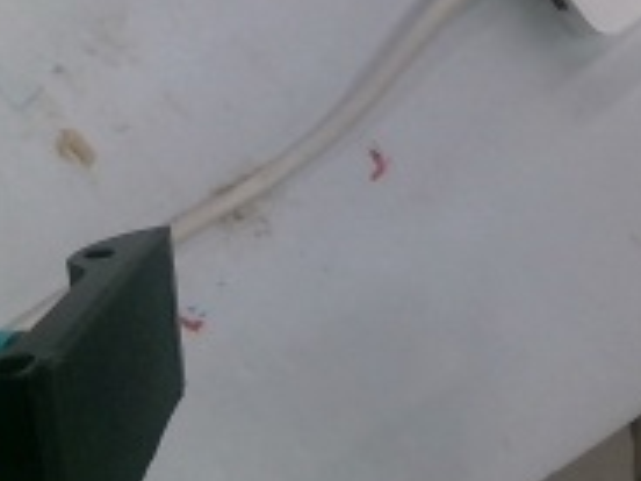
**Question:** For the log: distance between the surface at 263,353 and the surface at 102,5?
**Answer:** About 142 mm

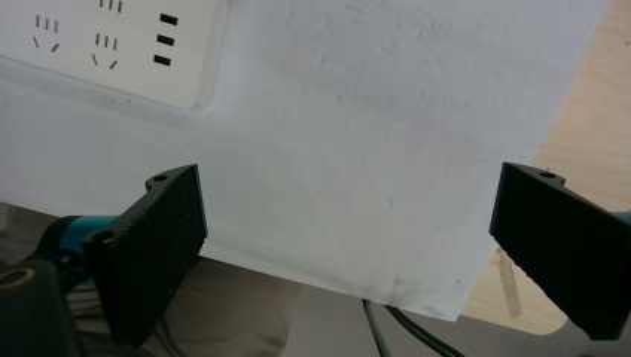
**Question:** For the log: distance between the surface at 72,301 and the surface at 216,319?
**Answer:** About 212 mm

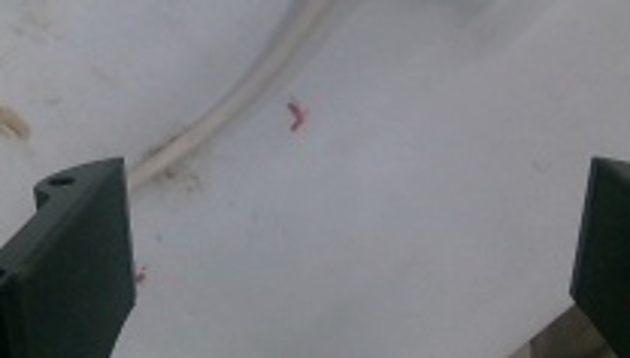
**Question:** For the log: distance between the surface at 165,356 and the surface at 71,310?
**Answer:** About 215 mm

